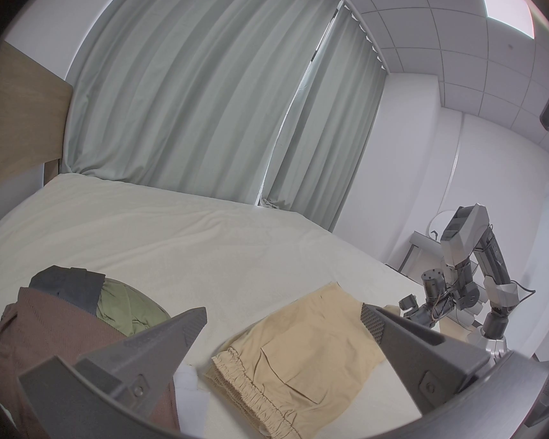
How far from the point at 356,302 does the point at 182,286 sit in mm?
512

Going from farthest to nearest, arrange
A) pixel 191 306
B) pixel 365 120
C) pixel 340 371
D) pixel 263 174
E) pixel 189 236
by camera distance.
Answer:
pixel 365 120 > pixel 263 174 > pixel 189 236 > pixel 191 306 > pixel 340 371

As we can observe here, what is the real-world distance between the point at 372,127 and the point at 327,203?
1.350 m

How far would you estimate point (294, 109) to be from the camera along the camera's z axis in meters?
1.257

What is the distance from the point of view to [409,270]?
1.944 meters

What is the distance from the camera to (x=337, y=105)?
1480 millimetres

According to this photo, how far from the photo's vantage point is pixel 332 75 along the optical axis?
1249 millimetres

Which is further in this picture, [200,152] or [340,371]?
[200,152]

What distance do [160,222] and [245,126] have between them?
91.2 cm

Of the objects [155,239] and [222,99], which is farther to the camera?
[222,99]

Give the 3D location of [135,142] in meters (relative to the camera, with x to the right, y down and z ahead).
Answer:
(-0.794, -0.447, 0.738)

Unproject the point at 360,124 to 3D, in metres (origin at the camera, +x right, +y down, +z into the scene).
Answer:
(1.094, -1.228, 1.808)

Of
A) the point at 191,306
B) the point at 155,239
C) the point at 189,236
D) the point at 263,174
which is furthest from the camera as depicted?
the point at 263,174

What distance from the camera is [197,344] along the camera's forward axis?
0.214 metres

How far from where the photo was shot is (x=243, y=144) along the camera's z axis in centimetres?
116.3

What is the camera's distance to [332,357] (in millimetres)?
236

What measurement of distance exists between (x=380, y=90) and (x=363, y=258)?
96.51 inches

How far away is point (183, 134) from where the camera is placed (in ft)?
2.963

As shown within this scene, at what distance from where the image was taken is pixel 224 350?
18.4 cm

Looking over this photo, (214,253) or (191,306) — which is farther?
(214,253)

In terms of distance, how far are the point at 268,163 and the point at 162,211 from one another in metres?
0.957

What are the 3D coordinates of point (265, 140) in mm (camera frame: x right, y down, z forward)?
(-71, -624, 1246)

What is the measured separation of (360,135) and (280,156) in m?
1.298
